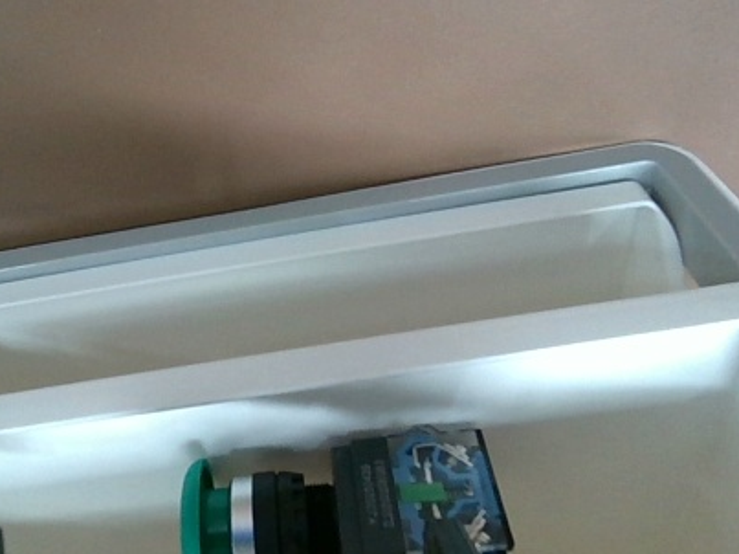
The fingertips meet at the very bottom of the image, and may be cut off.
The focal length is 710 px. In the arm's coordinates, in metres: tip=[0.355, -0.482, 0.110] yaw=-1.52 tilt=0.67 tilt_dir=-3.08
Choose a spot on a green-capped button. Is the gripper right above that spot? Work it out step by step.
Green-capped button: at (277, 531)
Where the gripper would land: (220, 521)
Offset right in the image ~ 0.014 m
Offset up in the image ~ 0.000 m
Image right, in the arm's axes = (cos(yaw), sin(yaw)) = (cos(-1.52), sin(-1.52)) = (0.051, -0.999)
Image up, in the arm's axes = (-sin(yaw), cos(yaw)) = (0.999, 0.051)
Move = offset right * image right + offset up * image up = 0.014 * (0.051, -0.999) + 0.000 * (0.999, 0.051) = (0.001, -0.014) m
Goal = tip + move = (0.355, -0.482) + (0.001, -0.014) = (0.356, -0.496) m
Length of the move = sqrt(0.001**2 + (-0.014)**2) = 0.014 m
Lined up (within 0.02 m)? 0.014 < 0.02, so yes
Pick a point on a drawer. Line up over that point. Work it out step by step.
Drawer: at (589, 371)
Where the gripper would land: (220, 521)
Offset right in the image ~ 0.087 m
Offset up in the image ~ 0.028 m
Image right, in the arm's axes = (cos(yaw), sin(yaw)) = (cos(-1.52), sin(-1.52)) = (0.051, -0.999)
Image up, in the arm's axes = (-sin(yaw), cos(yaw)) = (0.999, 0.051)
Move = offset right * image right + offset up * image up = 0.087 * (0.051, -0.999) + 0.028 * (0.999, 0.051) = (0.032, -0.085) m
Goal = tip + move = (0.355, -0.482) + (0.032, -0.085) = (0.387, -0.567) m
Length of the move = sqrt(0.032**2 + (-0.085)**2) = 0.091 m
Lined up before moving (within 0.02 m)? 0.091 >= 0.02, so no
